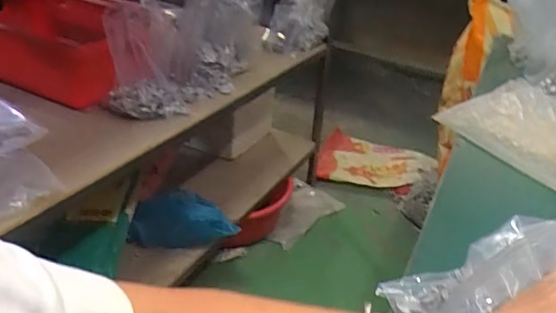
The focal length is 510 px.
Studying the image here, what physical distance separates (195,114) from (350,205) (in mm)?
893

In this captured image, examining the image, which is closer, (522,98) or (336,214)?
(522,98)

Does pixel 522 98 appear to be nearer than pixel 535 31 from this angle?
Yes

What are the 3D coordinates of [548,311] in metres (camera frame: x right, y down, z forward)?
(0.143, 0.082, 0.255)

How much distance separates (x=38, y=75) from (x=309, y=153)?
0.946m

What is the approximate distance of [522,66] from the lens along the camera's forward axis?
113.7cm

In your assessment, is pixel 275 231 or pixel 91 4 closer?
pixel 91 4

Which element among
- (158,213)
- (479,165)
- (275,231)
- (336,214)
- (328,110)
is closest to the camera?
(479,165)

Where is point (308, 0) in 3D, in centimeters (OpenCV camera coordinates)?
(8.4, -41.6, 138.1)

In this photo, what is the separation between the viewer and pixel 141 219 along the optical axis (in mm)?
1314

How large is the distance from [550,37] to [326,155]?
3.377 feet

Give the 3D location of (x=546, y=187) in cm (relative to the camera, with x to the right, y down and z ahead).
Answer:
(41.9, 4.8, 76.1)

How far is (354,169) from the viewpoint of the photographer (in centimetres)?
200.6

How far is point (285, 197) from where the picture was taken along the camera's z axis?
1.558m

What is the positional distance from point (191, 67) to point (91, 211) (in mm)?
397

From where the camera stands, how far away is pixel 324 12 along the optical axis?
1.445 m

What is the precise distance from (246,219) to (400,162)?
74.4 cm

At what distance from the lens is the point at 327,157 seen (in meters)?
2.076

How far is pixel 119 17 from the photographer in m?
0.996

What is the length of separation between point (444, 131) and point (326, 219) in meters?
0.519

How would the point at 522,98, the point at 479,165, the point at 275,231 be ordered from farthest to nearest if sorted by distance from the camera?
the point at 275,231 > the point at 522,98 > the point at 479,165

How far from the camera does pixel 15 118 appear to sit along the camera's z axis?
0.989 metres

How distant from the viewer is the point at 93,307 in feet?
0.901
